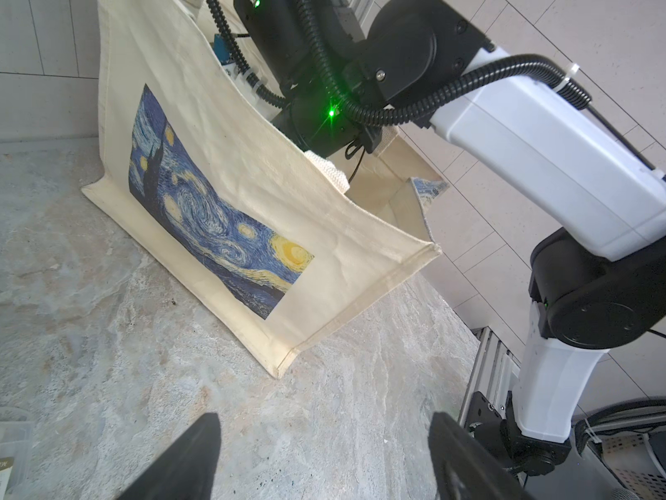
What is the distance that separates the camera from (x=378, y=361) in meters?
0.472

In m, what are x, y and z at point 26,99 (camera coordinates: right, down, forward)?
(-0.396, -0.182, 0.358)

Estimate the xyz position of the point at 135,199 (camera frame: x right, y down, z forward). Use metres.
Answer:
(-0.242, -0.058, 0.339)

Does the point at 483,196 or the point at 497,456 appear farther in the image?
the point at 483,196

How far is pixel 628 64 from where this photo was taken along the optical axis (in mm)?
456

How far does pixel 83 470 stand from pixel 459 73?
427 mm

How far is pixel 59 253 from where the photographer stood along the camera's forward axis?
0.316 meters

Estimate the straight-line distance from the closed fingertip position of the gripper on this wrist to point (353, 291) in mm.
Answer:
167

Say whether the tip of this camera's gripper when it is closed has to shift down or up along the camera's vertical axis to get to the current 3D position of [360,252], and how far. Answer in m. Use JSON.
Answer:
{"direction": "up", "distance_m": 0.052}

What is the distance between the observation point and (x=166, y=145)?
26.0 cm

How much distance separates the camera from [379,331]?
0.511m

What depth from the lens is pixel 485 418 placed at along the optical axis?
50.3cm

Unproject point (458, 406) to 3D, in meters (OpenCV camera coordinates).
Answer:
(0.233, 0.273, 0.512)

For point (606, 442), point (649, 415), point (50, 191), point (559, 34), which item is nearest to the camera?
point (50, 191)

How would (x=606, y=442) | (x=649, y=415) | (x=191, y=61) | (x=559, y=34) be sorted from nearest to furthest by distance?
1. (x=191, y=61)
2. (x=559, y=34)
3. (x=649, y=415)
4. (x=606, y=442)

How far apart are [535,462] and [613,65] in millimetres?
578

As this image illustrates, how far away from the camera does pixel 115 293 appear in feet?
1.058

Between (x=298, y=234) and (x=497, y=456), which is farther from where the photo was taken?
(x=497, y=456)

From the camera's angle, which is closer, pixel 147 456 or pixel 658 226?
pixel 658 226

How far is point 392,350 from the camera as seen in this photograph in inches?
19.78

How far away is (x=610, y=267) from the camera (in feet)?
0.759

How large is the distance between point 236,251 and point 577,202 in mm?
296

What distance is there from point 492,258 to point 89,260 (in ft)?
2.432

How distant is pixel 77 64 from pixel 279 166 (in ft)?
1.274

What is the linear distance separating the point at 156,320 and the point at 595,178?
43.8cm

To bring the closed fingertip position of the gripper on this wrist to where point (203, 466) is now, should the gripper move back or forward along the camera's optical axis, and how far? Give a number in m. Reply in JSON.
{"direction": "back", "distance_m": 0.017}

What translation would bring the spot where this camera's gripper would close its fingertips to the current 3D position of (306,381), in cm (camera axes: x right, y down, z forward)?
(-3.5, 11.9, 29.3)
